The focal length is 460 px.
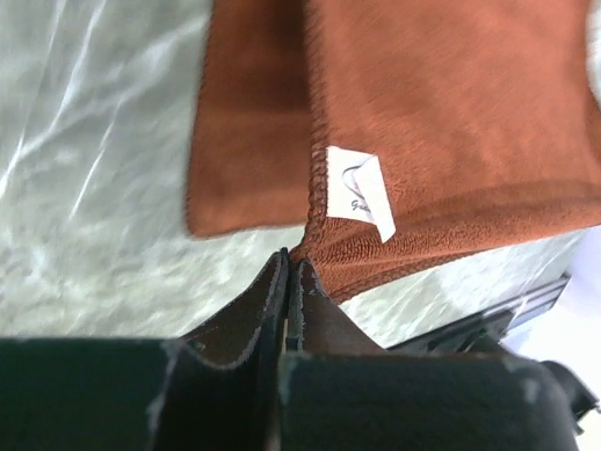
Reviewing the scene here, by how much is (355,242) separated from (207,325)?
9.0 centimetres

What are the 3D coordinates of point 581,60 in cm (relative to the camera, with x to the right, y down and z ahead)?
(22.4, -13.1, 34.9)

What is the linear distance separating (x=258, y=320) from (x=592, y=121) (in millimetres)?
344

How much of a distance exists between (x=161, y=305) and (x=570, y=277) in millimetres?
743

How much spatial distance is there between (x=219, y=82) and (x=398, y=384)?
0.199 meters

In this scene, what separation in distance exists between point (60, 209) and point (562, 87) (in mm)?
332

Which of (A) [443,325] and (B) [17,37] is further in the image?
(A) [443,325]

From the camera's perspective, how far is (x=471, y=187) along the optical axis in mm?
239

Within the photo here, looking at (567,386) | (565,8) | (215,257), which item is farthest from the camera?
(567,386)

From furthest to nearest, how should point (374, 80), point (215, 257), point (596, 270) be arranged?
point (596, 270), point (215, 257), point (374, 80)

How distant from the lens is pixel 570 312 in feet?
2.557

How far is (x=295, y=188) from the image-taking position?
0.272m

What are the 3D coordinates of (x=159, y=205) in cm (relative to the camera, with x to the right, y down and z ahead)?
(-7.0, -1.0, 22.8)

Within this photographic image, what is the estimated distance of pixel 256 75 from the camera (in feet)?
0.717

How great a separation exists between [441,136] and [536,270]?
0.502 meters

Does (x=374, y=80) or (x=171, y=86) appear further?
(x=374, y=80)

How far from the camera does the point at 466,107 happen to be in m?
0.256

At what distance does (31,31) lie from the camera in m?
0.159

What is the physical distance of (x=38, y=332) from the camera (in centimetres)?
22.7

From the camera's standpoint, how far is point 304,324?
88 millimetres

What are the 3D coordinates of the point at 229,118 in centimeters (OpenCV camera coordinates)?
(-3.5, -5.3, 22.2)

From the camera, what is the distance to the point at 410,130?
224mm
